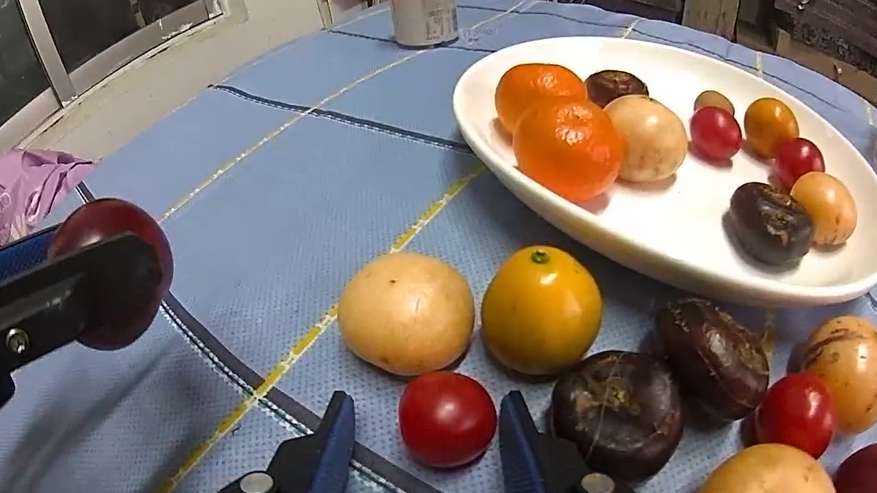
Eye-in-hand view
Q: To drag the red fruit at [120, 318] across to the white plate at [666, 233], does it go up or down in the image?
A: up
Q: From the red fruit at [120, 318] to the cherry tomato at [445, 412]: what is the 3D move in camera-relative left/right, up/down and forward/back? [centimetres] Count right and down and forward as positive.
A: 8.0, 2.5, 2.4
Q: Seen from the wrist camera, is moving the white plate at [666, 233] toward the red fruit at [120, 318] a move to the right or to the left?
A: left
